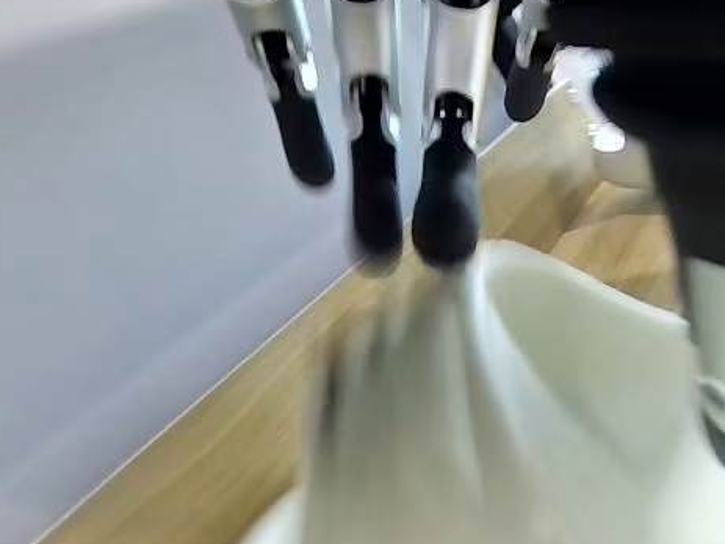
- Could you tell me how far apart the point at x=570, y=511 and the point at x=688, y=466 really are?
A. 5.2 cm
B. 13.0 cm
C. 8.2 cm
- A. 5.2 cm
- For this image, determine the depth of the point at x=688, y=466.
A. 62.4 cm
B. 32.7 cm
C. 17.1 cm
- C. 17.1 cm
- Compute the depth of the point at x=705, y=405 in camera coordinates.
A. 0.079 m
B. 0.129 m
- A. 0.079 m
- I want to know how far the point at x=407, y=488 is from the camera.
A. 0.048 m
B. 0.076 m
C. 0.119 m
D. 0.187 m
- D. 0.187 m
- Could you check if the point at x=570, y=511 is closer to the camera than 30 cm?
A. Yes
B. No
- A. Yes
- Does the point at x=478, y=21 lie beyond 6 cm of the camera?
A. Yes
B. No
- A. Yes
